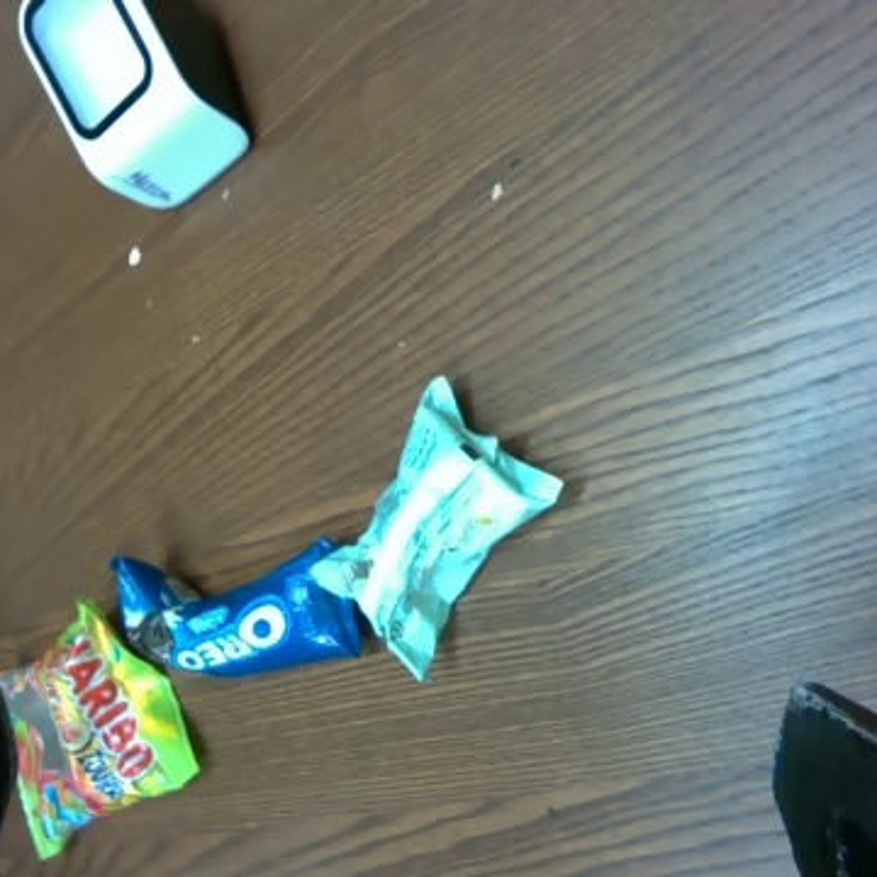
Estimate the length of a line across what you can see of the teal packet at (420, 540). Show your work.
Real size ≈ 10.0 cm
Edge pixels: (367, 614), (494, 439)
Size in pixels = √((494 - 367)² + (614 - 439)²) = 216 px
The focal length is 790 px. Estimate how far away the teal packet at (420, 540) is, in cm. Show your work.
Depth = focal length × real size / size in pixels = 790 × 10.0 / 216 = 36.6 cm
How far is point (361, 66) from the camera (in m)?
0.422
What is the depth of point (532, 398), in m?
0.362
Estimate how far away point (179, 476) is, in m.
0.501
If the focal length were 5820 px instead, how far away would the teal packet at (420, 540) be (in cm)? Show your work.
Depth = focal length × real size / size in pixels = 5820 × 10.0 / 216 = 269.4 cm
